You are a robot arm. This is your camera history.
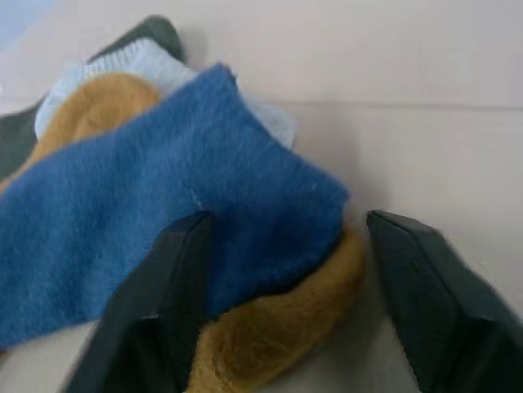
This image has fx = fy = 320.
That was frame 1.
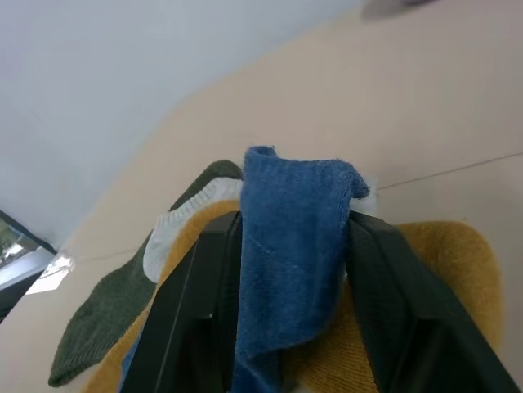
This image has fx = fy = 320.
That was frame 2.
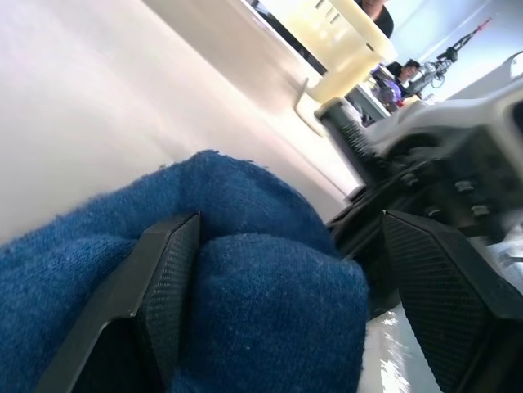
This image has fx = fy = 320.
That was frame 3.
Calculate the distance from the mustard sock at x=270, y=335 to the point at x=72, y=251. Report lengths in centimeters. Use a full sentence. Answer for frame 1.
The real-world distance between the mustard sock at x=270, y=335 and the point at x=72, y=251 is approximately 7.5 centimetres.
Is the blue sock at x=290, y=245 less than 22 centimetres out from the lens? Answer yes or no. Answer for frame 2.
yes
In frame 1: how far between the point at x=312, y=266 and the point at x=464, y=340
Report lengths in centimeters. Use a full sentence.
In the real scene, the point at x=312, y=266 and the point at x=464, y=340 are separated by 3.9 centimetres, point to point.
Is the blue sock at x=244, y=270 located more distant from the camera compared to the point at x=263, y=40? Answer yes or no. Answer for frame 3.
no
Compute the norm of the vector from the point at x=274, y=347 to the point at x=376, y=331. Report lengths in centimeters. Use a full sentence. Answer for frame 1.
A straight line from the point at x=274, y=347 to the point at x=376, y=331 would be 2.9 centimetres long.
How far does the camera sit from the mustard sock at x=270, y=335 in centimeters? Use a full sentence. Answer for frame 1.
The mustard sock at x=270, y=335 appears at a camera distance of 8.1 centimetres.
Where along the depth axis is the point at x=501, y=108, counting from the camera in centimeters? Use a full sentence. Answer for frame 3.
Along the camera's viewing axis, the point at x=501, y=108 is 11.0 centimetres out.
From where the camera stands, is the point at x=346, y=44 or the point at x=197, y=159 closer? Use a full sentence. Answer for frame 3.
Looking at the point at x=346, y=44 and the point at x=197, y=159, the camera sits closer to the point at x=197, y=159.
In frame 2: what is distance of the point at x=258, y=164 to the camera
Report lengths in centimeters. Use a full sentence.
The z-distance from the camera to the point at x=258, y=164 is 11.1 centimetres.
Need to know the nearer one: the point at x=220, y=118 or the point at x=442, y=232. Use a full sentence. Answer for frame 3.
Of the point at x=220, y=118 and the point at x=442, y=232, nearest the camera position is the point at x=442, y=232.
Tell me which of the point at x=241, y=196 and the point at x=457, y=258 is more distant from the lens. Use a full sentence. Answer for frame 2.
In terms of distance to the camera, between the point at x=241, y=196 and the point at x=457, y=258 the larger belongs to the point at x=241, y=196.
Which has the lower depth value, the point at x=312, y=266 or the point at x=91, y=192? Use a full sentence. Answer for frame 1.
Of the two, the point at x=312, y=266 and the point at x=91, y=192, the one nearest the camera is the point at x=312, y=266.
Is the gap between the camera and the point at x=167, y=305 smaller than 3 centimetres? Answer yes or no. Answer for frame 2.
no
